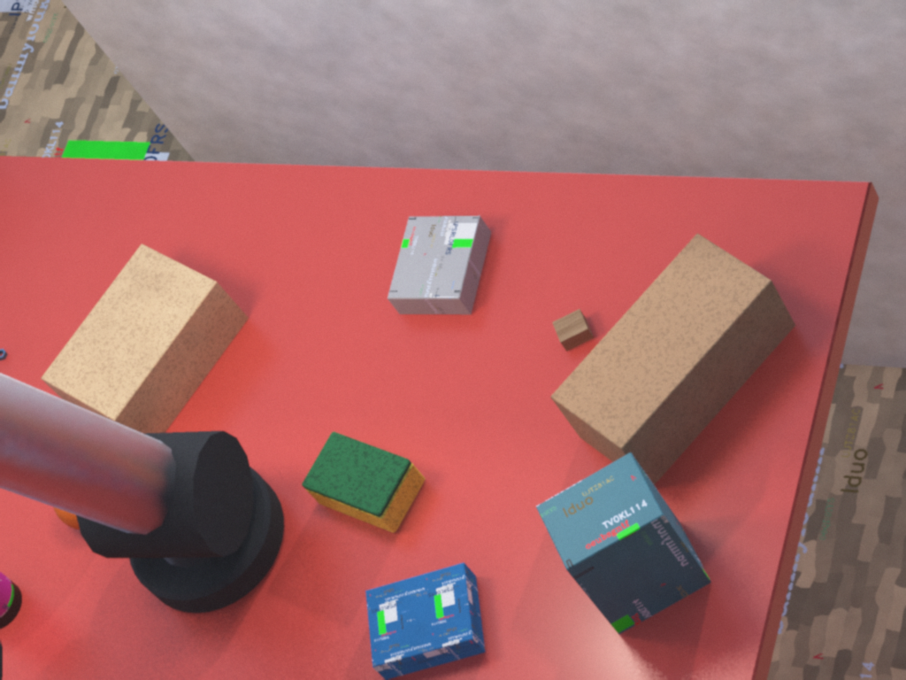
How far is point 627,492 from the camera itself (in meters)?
1.950

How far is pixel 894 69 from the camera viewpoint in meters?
2.424

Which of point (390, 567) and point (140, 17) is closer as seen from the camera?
point (390, 567)

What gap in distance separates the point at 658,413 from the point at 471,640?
0.780 ft

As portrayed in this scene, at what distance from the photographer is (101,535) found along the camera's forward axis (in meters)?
2.134

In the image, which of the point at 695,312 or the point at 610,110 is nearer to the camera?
the point at 695,312

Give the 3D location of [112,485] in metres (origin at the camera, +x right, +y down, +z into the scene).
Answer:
(-0.269, 0.115, 2.016)

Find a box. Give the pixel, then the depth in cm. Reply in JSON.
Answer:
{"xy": [425, 622], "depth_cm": 207.6}

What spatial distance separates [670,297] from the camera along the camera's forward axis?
2.087m

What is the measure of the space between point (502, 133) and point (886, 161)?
0.421 metres

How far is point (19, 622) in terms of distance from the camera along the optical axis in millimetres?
2271

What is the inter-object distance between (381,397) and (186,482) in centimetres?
22.7

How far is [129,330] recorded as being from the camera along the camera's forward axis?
7.552 ft

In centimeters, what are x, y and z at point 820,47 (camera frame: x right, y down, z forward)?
(35.0, -27.9, 242.5)

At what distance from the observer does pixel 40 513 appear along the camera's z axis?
2.324m

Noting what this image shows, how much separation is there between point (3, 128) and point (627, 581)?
199.6cm

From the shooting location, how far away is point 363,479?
2.159m

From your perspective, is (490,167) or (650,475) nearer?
(650,475)
